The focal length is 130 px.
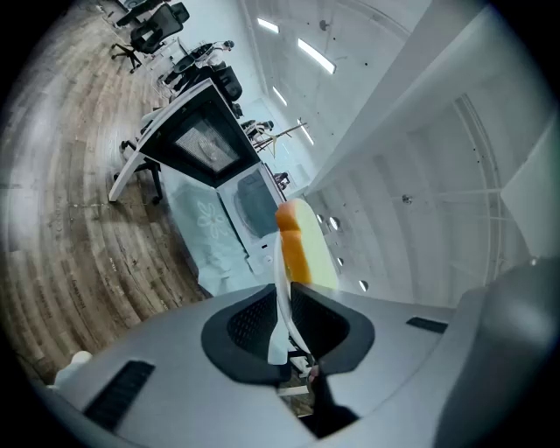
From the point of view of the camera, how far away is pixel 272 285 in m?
0.102

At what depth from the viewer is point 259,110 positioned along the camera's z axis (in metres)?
4.071

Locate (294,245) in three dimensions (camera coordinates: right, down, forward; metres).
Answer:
(0.011, 0.020, 0.110)

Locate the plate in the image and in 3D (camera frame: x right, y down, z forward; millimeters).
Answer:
[281,289], at (0, 57, 104)

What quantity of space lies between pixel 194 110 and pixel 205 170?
0.234m

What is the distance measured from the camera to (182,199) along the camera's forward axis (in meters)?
0.384

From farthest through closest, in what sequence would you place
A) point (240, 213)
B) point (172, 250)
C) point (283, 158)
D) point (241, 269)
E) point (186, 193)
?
point (283, 158), point (172, 250), point (240, 213), point (241, 269), point (186, 193)

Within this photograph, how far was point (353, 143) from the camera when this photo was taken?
147.8cm

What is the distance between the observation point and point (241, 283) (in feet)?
1.405

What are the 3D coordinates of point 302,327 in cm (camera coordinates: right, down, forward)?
(1.7, 8.6, 9.0)

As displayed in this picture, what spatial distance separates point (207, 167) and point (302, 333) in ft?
1.691

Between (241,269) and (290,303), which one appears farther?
(241,269)

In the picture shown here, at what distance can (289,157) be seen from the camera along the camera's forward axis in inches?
201.17

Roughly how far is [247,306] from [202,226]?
0.394 metres

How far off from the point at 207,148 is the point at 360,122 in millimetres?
1603

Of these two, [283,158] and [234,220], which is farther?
[283,158]

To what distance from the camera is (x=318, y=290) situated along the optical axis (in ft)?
0.285

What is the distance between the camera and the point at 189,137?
0.891ft

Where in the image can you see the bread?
[304,247]
